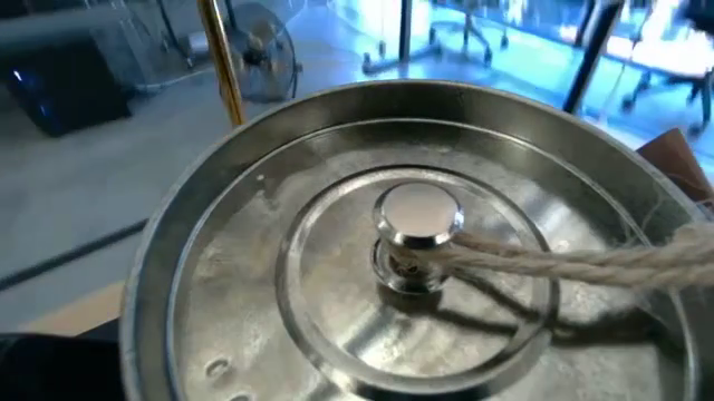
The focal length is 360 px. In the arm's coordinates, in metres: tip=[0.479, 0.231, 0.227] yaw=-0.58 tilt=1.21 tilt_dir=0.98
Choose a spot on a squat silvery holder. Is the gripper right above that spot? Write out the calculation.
Squat silvery holder: at (403, 242)
Spot straight below the gripper: (393, 266)
Offset right in the image ~ -0.001 m
Offset up in the image ~ -0.006 m (as if seen from straight overhead; perspective puts the point's pixel above the landing spot)
Image right, in the arm's axes = (cos(yaw), sin(yaw)) = (cos(-0.58), sin(-0.58)) = (0.836, -0.548)
Image up, in the arm's axes = (-sin(yaw), cos(yaw)) = (0.548, 0.836)
Move = offset right * image right + offset up * image up = -0.001 * (0.836, -0.548) + (-0.006) * (0.548, 0.836) = (-0.004, -0.004) m
Goal = tip + move = (0.479, 0.231) + (-0.004, -0.004) = (0.475, 0.227) m
Distance to move = sqrt((-0.004)**2 + (-0.004)**2) = 0.006 m
Lined up (within 0.02 m)? 0.006 < 0.02, so yes
